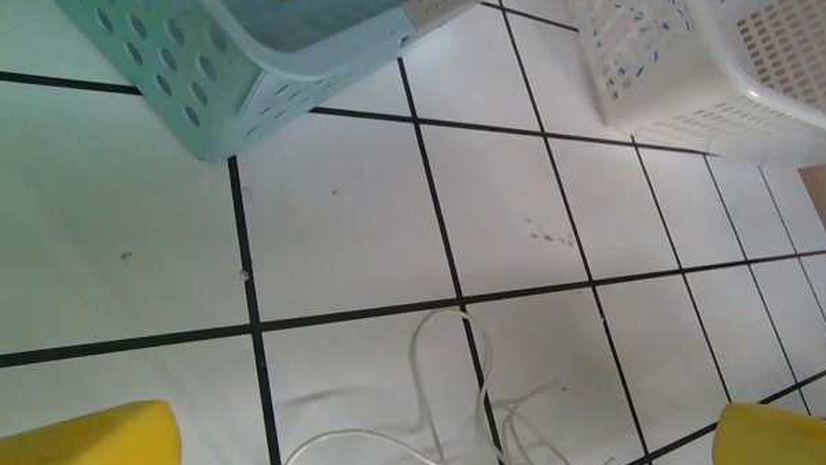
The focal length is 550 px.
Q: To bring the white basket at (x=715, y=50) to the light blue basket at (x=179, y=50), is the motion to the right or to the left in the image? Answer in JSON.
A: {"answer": "left"}
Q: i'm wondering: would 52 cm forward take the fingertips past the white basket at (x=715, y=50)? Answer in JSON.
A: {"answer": true}
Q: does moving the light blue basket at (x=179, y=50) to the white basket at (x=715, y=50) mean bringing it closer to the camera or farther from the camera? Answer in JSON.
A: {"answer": "farther"}
